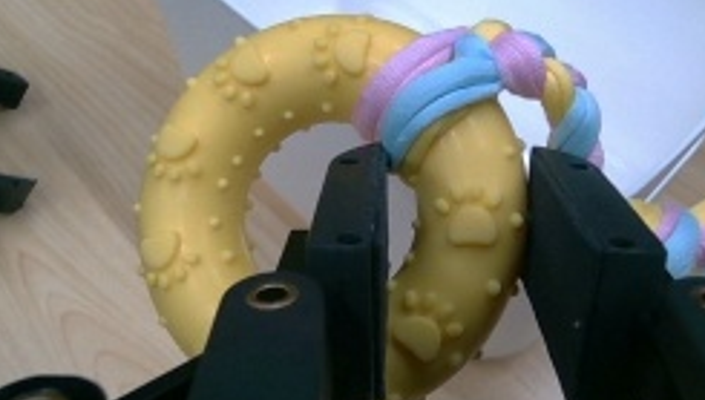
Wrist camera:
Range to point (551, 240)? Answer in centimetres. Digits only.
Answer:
8.7
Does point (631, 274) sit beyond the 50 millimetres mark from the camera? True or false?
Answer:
true
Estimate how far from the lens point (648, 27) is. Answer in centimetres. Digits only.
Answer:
29.7
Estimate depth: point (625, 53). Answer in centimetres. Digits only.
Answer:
31.5
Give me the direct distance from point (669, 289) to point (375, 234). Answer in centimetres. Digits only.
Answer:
3.5
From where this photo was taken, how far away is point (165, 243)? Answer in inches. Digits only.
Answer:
4.0
